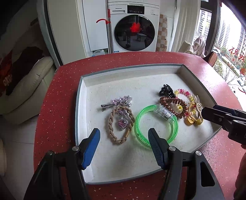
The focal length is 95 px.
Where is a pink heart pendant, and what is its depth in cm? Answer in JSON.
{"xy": [122, 123], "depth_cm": 15.6}
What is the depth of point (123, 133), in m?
0.153
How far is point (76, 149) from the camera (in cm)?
7.0
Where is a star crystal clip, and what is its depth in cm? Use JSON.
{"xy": [119, 101], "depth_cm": 18.2}
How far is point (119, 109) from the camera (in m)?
0.169
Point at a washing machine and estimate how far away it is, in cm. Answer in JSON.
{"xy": [134, 27], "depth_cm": 81.3}
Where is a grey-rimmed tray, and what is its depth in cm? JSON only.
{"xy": [78, 108], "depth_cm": 15.2}
